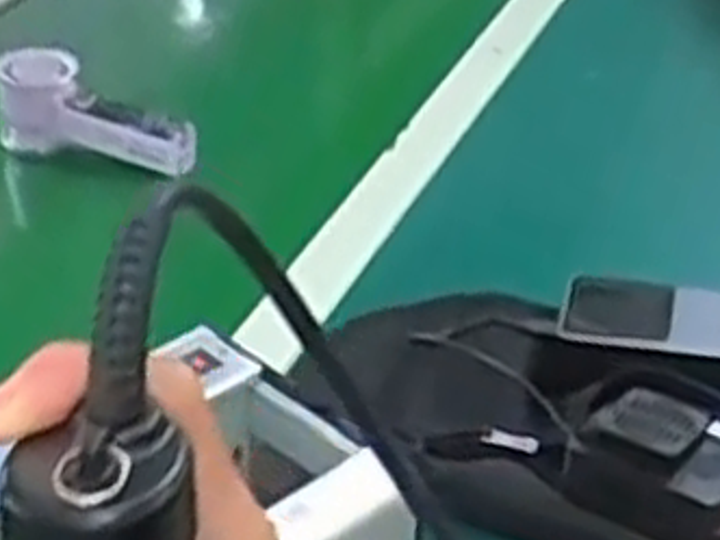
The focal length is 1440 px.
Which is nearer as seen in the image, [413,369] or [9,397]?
[9,397]

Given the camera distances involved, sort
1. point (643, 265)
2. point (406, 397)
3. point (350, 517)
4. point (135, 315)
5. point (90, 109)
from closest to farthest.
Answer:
point (135, 315) < point (350, 517) < point (406, 397) < point (90, 109) < point (643, 265)

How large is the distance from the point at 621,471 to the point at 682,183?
0.71 metres

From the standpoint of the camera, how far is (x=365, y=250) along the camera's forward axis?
1384 mm

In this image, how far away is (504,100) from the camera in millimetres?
1246

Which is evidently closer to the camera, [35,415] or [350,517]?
[35,415]

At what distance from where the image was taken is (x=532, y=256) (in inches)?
55.30

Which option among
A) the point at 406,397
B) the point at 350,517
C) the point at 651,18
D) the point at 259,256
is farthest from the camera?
the point at 651,18

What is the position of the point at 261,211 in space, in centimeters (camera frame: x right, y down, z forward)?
(-16.4, -9.7, 239.1)

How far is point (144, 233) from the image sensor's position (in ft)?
0.90

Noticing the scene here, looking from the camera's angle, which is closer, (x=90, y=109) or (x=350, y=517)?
(x=350, y=517)

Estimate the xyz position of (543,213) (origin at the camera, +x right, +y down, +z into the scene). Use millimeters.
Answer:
(174, -53, 1356)

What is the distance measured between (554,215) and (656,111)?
0.503 ft

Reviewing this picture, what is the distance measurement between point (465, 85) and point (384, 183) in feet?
0.48

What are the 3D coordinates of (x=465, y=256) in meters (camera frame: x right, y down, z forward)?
(0.104, -0.013, 1.412)

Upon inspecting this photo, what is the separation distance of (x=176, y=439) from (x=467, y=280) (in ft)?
3.81

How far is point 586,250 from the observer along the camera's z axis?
139.5 cm

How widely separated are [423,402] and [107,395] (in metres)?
0.48

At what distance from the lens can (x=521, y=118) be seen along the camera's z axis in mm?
1261

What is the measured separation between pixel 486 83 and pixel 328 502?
0.80 meters

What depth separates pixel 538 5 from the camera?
1184 millimetres

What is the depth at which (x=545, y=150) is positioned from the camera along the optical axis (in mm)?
1303

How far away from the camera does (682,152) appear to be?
1.30m
